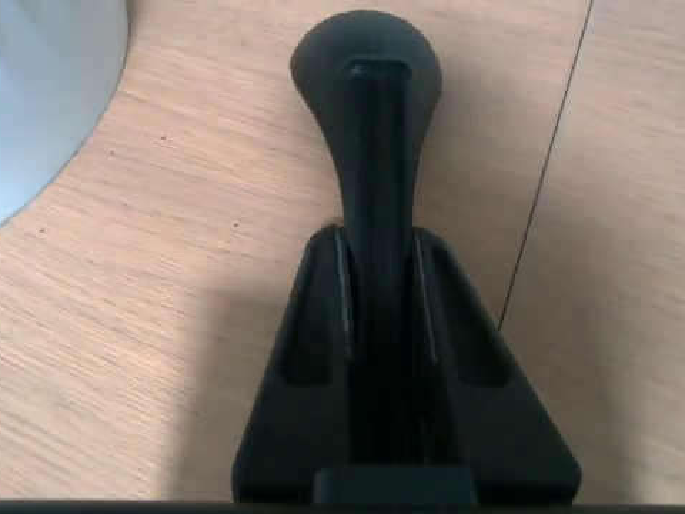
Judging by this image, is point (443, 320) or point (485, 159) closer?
point (443, 320)

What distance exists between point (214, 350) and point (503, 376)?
0.080 meters

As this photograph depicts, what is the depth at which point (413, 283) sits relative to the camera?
0.106 m

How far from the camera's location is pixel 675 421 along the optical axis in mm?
121

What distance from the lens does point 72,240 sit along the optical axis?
0.144 m

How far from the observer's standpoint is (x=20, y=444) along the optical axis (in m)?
0.122

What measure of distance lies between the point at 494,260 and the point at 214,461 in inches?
3.77

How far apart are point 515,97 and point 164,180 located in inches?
4.82

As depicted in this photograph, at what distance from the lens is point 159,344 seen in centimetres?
13.1

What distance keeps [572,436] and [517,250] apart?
5.3 cm

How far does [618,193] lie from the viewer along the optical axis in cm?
14.7

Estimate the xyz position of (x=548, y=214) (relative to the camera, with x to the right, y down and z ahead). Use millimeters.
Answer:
(64, -13, 145)

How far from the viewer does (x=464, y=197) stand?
14.7 cm

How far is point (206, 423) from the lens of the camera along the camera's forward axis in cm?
12.3

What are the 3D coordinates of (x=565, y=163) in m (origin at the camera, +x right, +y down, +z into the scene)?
(0.073, -0.030, 0.152)

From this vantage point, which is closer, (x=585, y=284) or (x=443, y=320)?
(x=443, y=320)

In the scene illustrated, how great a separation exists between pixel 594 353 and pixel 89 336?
0.467 feet

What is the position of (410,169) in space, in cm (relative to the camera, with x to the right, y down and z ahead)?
(1.7, -2.2, 11.7)

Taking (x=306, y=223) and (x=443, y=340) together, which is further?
(x=306, y=223)

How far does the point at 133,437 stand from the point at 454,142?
0.425 ft

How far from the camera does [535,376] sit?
12.8 cm
